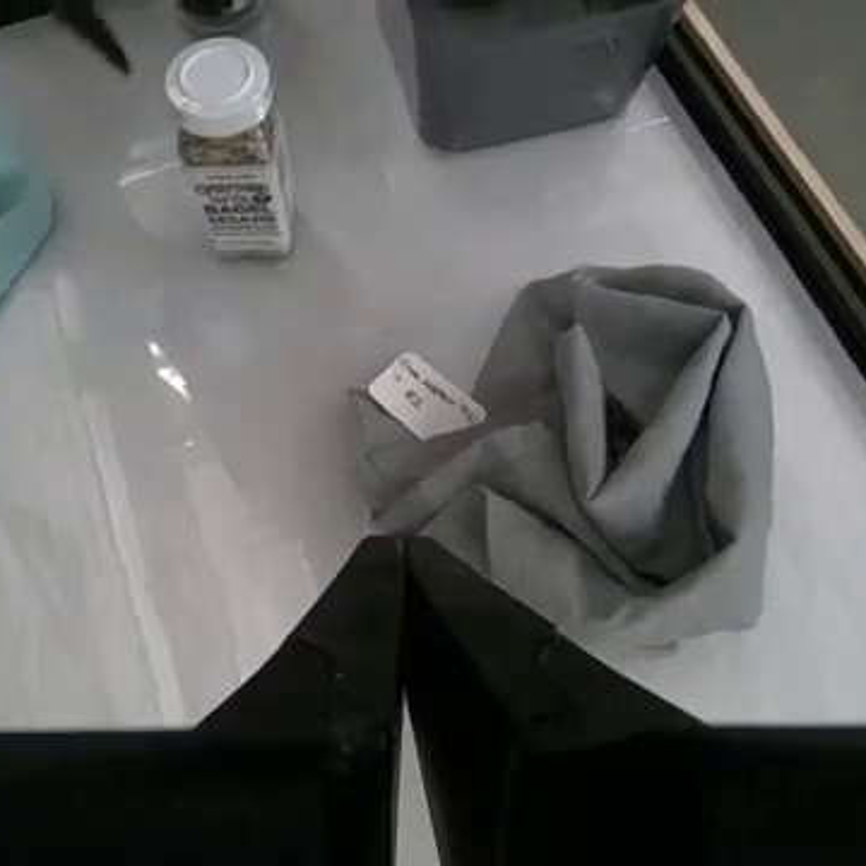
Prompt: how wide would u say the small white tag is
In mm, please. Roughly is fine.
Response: 43

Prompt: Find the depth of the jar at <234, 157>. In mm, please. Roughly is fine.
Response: 341

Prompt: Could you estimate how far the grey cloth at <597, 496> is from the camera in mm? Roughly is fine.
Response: 284

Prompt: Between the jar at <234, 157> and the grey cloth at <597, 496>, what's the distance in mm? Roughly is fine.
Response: 209

